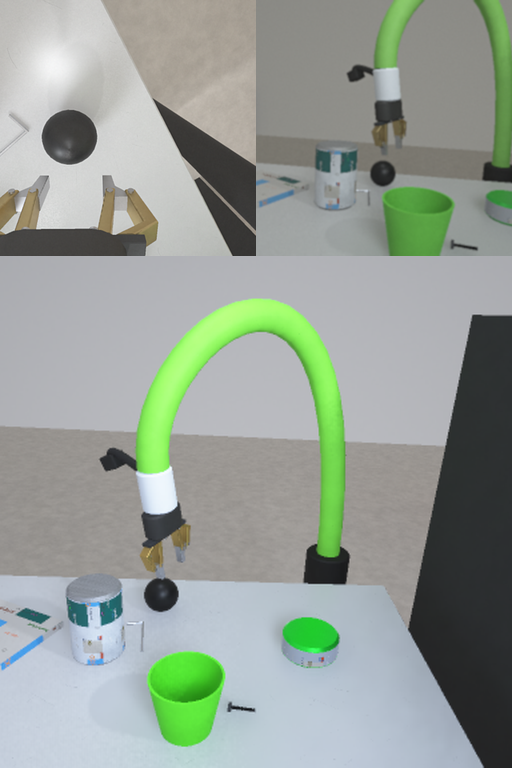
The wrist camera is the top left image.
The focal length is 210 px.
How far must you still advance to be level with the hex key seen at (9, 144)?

2.6 inches

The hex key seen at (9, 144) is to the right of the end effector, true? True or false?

false

